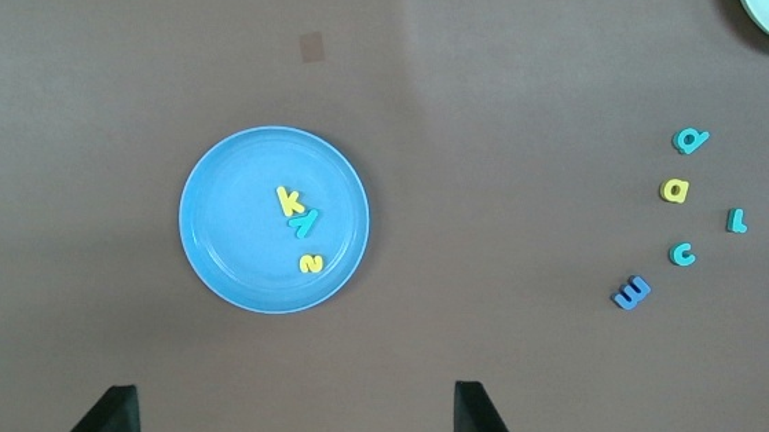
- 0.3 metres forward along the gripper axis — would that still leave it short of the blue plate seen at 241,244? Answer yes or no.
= yes
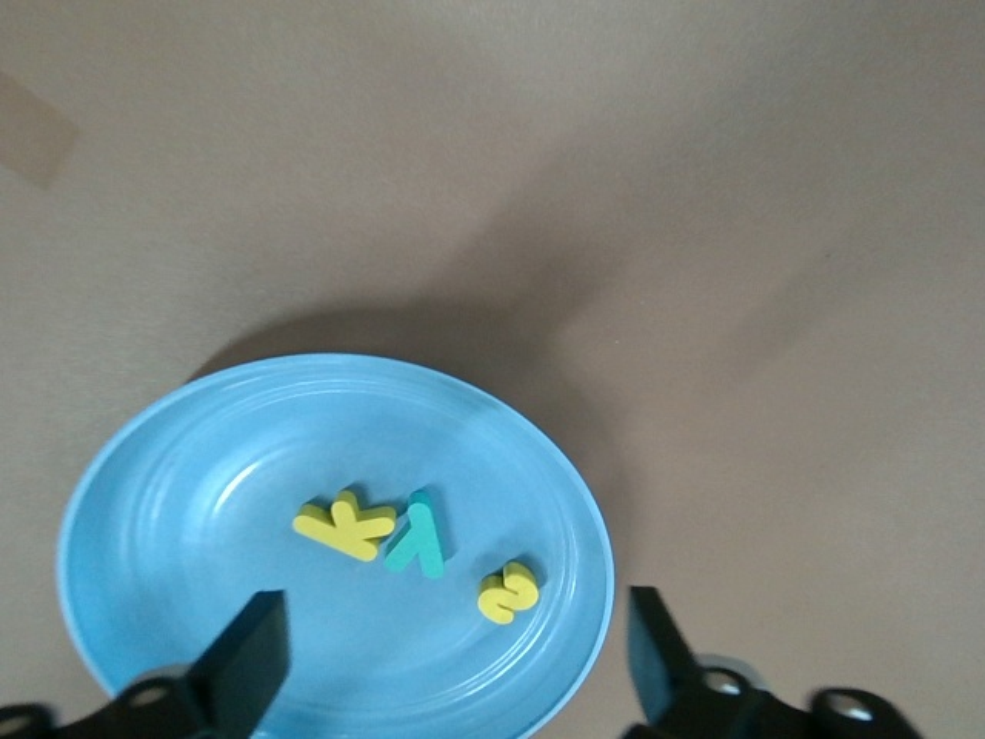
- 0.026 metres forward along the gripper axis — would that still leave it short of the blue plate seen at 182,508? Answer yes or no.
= yes
